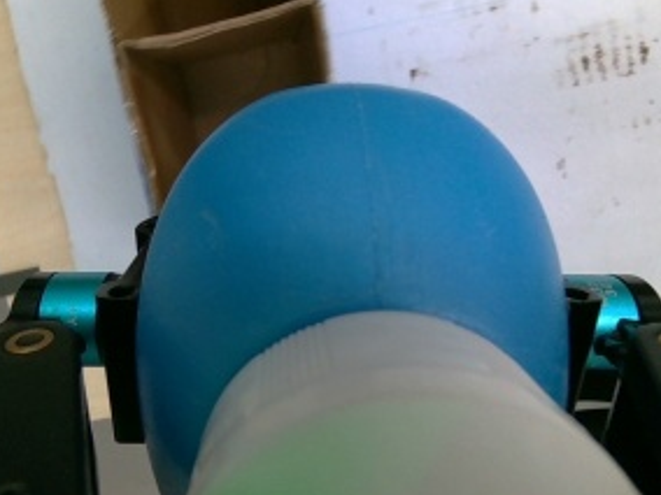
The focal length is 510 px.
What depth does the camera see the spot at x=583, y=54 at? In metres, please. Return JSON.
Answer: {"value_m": 0.413}
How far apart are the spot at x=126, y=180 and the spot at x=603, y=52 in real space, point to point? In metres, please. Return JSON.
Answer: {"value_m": 0.396}
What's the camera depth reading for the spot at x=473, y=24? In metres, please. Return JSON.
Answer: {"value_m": 0.399}
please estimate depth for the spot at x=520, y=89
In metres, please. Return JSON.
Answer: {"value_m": 0.415}
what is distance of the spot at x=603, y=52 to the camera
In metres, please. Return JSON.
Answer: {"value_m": 0.414}
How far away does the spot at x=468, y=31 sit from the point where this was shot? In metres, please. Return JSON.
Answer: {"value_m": 0.400}
